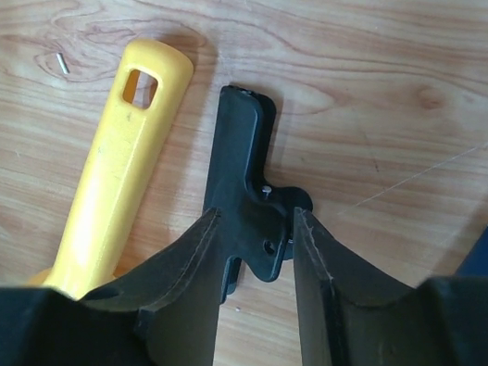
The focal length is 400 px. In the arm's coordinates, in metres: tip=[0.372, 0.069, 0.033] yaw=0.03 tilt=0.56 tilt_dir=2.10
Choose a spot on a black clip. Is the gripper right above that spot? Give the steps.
Black clip: at (257, 205)
Where the gripper would land: (245, 213)
Error right in the picture ≈ 0.004 m
Error up in the picture ≈ 0.004 m
Picture right, in the arm's axes = (cos(yaw), sin(yaw)) = (cos(0.03), sin(0.03)) = (1.000, 0.030)
Picture up, in the arm's axes = (-sin(yaw), cos(yaw)) = (-0.030, 1.000)
Move = error right * picture right + error up * picture up = 0.004 * (1.000, 0.030) + 0.004 * (-0.030, 1.000) = (0.004, 0.004) m
Target = tip + move = (0.372, 0.069) + (0.004, 0.004) = (0.376, 0.073) m
Distance to move = sqrt(0.004^2 + 0.004^2) = 0.006 m
Lined up (within 0.02 m)? 0.006 < 0.02, so yes
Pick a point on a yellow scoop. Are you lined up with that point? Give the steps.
Yellow scoop: at (132, 130)
Where the gripper would land: (245, 213)
Error right in the picture ≈ -0.037 m
Error up in the picture ≈ 0.033 m
Picture right, in the arm's axes = (cos(yaw), sin(yaw)) = (cos(0.03), sin(0.03)) = (1.000, 0.030)
Picture up, in the arm's axes = (-sin(yaw), cos(yaw)) = (-0.030, 1.000)
Move = error right * picture right + error up * picture up = -0.037 * (1.000, 0.030) + 0.033 * (-0.030, 1.000) = (-0.038, 0.032) m
Target = tip + move = (0.372, 0.069) + (-0.038, 0.032) = (0.334, 0.101) m
Distance to move = sqrt((-0.038)^2 + 0.032^2) = 0.050 m
Lined up (within 0.02 m)? 0.050 >= 0.02, so no
